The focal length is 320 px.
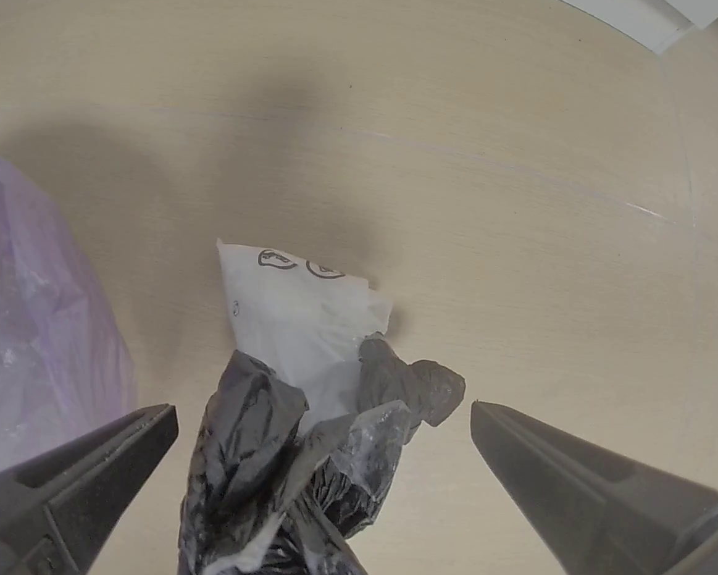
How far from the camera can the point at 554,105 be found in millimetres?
253

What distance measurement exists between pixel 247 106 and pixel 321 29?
0.336 feet

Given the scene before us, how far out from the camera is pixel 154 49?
206 mm

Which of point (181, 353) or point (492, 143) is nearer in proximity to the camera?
point (181, 353)

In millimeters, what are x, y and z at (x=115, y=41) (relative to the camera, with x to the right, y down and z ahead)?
(-233, -237, 200)

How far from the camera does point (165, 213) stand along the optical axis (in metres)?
0.206

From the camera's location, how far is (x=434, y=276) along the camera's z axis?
0.229m

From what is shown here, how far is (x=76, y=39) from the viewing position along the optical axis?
192 mm

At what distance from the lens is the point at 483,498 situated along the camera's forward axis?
0.229 m

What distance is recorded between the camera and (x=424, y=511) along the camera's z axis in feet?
0.728

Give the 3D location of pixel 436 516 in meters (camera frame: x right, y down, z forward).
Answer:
(0.064, 0.178, 0.223)

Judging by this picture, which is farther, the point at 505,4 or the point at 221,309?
the point at 505,4

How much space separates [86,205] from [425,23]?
344mm

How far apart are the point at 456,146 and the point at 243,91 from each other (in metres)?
0.177

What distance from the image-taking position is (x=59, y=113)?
0.191 metres

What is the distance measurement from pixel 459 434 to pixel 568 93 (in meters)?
0.325

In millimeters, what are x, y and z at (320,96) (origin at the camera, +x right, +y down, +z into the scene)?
(-28, -150, 224)

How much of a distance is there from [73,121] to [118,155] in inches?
2.91

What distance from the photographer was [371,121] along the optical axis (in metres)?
0.228

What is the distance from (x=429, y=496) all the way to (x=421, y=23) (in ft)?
1.310
